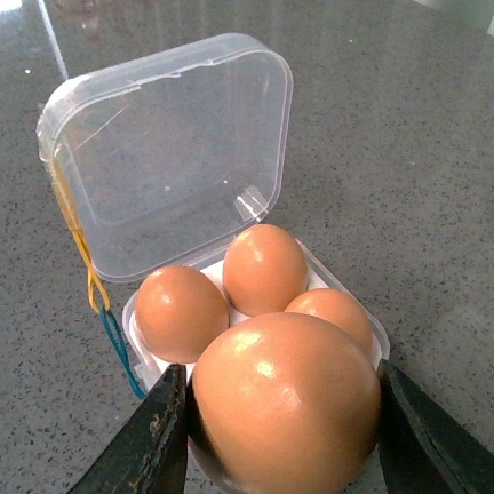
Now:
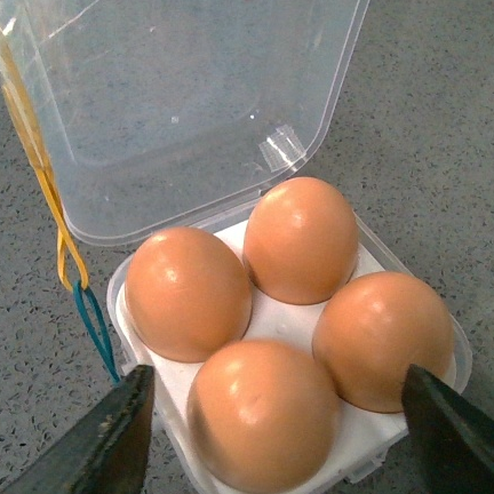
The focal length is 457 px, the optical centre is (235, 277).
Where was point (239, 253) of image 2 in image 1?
[218, 282]
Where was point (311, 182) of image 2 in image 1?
[268, 228]
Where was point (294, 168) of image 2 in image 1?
[258, 218]
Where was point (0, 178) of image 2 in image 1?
[38, 237]
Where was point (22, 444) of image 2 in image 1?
[63, 433]
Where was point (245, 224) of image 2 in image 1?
[223, 261]
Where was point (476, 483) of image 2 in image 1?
on the gripper
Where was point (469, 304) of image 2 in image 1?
[410, 315]
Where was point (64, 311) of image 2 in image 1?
[91, 335]
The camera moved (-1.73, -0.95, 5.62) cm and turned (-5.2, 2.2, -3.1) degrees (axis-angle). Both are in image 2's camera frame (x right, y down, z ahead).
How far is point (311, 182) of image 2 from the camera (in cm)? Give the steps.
Match in image 1: (268, 228)
Lens distortion: small
Without the rotation = (268, 228) rotated by (5.2, -2.2, 3.1) degrees = (254, 187)
Shift in x = 254 - 311 = -57 px
Pixels from centre = 254 - 235 = 19 px
Depth = (focal length * move right - pixels from centre * move ahead) / shift = (457 * (-1.73) - 19 * 5.62) / (-57) = (-790.61 - 106.78) / (-57) = -897.39 / (-57) = 15.7 cm
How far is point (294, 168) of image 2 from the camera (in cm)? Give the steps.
Match in image 1: (258, 218)
Lens distortion: small
Without the rotation = (258, 218) rotated by (5.2, -2.2, 3.1) degrees = (245, 176)
Shift in x = 245 - 294 = -49 px
Pixels from centre = 245 - 235 = 10 px
Depth = (focal length * move right - pixels from centre * move ahead) / shift = (457 * (-1.73) - 10 * 5.62) / (-49) = (-790.61 - 56.2) / (-49) = -846.81 / (-49) = 17.3 cm
